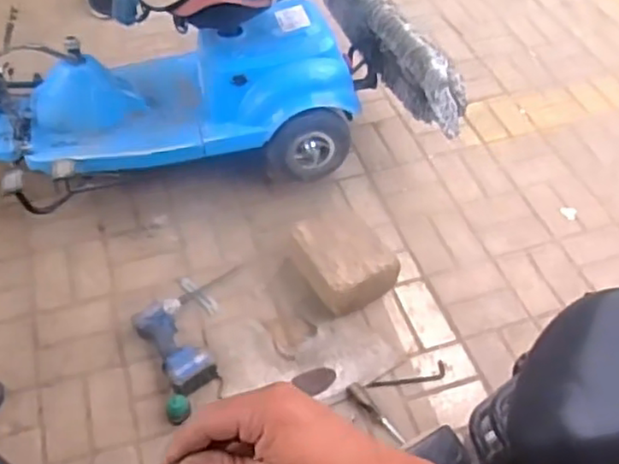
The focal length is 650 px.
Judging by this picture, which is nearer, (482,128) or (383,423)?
(383,423)

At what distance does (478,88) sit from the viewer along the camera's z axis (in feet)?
7.19

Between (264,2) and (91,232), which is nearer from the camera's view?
(264,2)

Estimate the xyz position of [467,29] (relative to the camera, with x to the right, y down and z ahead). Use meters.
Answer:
(0.538, -0.692, 2.216)

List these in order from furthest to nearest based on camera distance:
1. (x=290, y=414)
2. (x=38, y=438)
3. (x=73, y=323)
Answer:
1. (x=73, y=323)
2. (x=38, y=438)
3. (x=290, y=414)

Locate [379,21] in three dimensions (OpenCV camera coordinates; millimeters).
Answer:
(180, -543, 1664)

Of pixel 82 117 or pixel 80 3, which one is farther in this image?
pixel 80 3

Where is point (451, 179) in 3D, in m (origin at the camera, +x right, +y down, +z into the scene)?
(0.396, -0.148, 1.826)

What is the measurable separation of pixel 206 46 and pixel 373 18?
0.45 metres

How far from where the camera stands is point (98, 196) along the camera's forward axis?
177.4cm

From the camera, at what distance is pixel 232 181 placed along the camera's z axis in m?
1.85

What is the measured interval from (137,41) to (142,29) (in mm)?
48

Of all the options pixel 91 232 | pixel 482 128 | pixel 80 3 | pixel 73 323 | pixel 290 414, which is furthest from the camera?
pixel 80 3

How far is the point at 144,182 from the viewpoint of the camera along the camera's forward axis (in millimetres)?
1774

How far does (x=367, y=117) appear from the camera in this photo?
1.96m

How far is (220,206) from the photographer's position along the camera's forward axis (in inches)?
69.89

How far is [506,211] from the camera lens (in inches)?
69.26

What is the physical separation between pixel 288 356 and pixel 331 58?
74.5 cm

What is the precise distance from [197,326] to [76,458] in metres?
0.38

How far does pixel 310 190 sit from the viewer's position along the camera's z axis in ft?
6.04

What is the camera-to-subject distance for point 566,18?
2308 mm

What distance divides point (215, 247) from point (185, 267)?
0.310 ft

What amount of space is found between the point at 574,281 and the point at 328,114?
0.74m
